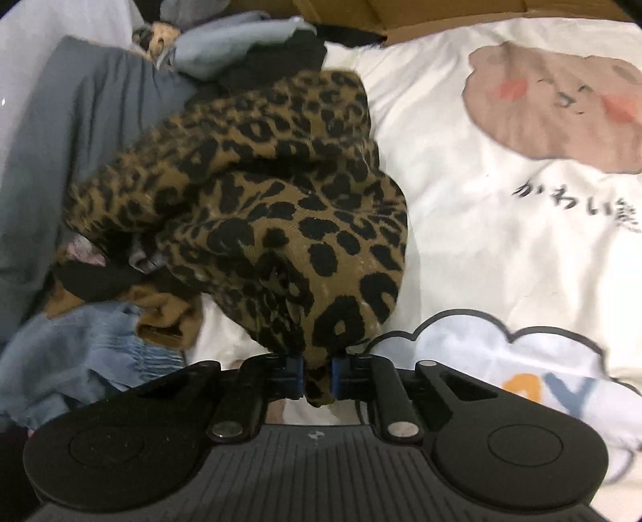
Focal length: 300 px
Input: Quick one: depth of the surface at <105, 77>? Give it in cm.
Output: 36.5 cm
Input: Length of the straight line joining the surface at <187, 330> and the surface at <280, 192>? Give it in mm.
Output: 190 mm
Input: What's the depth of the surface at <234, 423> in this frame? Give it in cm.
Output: 5.8 cm
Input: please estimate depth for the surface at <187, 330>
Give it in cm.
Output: 27.3 cm
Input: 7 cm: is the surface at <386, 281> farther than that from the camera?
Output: yes
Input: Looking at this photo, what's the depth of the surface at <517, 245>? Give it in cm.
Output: 15.1 cm
